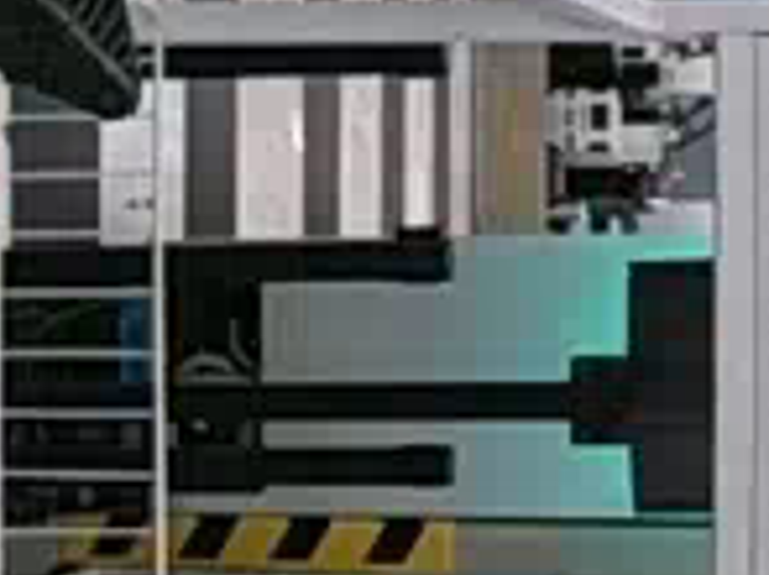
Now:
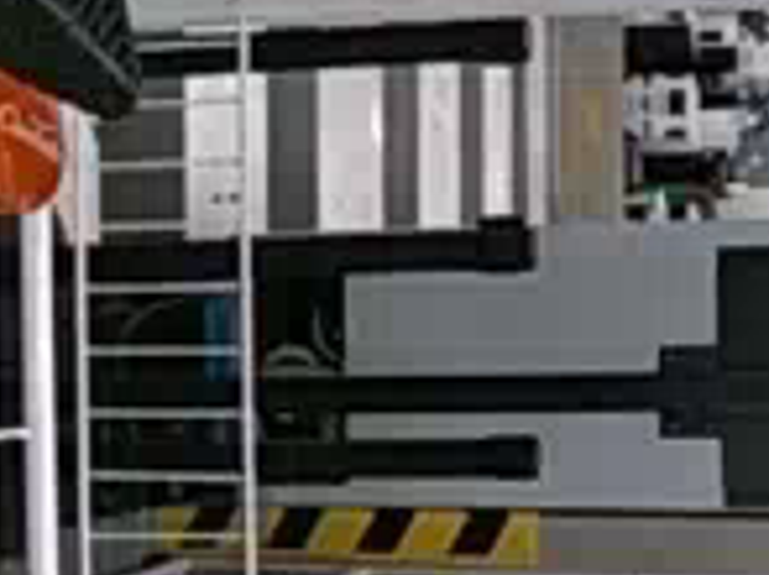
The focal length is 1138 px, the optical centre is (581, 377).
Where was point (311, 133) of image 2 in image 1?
[229, 143]
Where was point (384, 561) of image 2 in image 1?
[299, 570]
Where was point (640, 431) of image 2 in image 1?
[554, 440]
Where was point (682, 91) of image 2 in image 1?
[605, 105]
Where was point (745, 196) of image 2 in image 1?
[665, 210]
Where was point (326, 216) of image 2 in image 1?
[244, 225]
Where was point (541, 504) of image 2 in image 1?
[457, 512]
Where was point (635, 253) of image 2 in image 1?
[550, 265]
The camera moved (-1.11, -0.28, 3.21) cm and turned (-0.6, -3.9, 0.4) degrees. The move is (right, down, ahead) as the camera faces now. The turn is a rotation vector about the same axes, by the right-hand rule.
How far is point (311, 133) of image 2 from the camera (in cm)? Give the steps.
In image 1: (229, 143)
Lens distortion: small
With the camera's turn undone = (229, 143) rotated by (0.6, 3.9, -0.4) degrees = (310, 137)
Parallax in y = 137 - 133 = 4 px, too small to triangulate
Estimated depth ≈ 212.0 cm
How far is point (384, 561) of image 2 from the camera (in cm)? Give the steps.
In image 1: (299, 570)
Lens distortion: small
With the camera's turn undone = (299, 570) rotated by (0.6, 3.9, -0.4) degrees = (382, 557)
Parallax in y = 557 - 561 = -4 px, too small to triangulate
Estimated depth ≈ 214.0 cm
